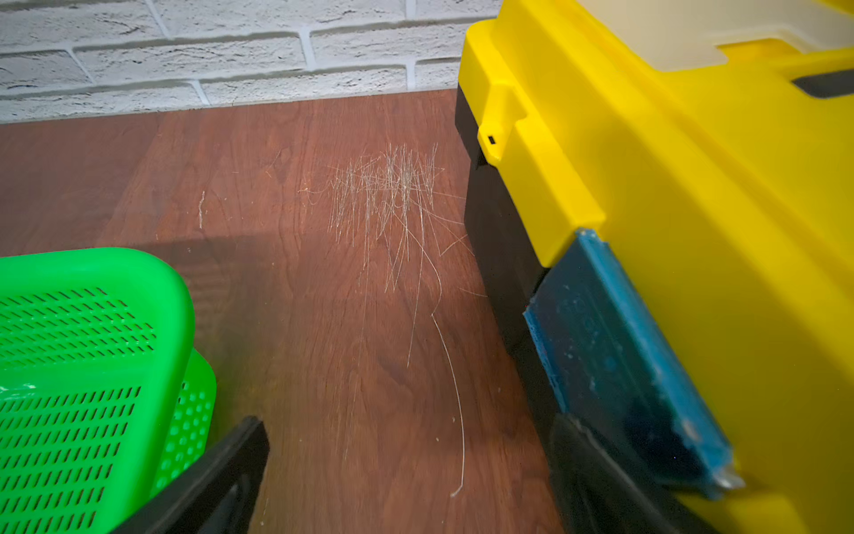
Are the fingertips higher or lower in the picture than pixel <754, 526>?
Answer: higher
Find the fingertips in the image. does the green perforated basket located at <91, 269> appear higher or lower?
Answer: higher
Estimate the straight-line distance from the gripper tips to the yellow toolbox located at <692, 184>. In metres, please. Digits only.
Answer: 0.099
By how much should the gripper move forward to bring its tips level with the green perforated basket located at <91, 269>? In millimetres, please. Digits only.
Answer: 82
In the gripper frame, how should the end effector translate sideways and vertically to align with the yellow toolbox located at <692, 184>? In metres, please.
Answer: right 0.068, up 0.071
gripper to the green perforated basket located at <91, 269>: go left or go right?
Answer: left
